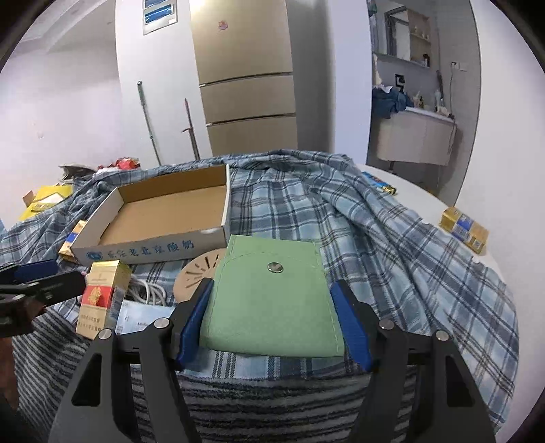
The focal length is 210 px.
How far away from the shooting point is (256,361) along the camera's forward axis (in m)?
0.141

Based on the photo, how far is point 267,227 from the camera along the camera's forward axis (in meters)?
0.273

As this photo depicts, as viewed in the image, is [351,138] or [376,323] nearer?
[376,323]

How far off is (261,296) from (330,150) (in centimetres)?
143.9

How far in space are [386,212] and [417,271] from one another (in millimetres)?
86

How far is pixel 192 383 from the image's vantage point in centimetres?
9.9

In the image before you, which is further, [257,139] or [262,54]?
[257,139]

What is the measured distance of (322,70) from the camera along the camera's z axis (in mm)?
1174

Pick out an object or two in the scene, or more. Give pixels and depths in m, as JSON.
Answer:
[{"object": "green felt pouch", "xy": [273, 300], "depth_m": 0.106}, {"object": "plaid cloth", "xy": [375, 232], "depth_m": 0.199}]

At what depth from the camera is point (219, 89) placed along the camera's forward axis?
95.9 centimetres

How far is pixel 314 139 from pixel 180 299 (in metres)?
1.716

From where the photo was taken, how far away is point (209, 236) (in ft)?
0.708

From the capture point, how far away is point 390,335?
6.4 centimetres

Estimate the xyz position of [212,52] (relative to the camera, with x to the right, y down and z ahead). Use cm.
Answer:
(-32.6, -95.5, 80.7)

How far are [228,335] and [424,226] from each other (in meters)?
0.297

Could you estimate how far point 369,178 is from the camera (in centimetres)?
35.3

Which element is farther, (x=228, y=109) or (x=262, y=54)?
(x=228, y=109)

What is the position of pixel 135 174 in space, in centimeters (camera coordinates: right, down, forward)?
(-33.2, -13.0, 41.9)
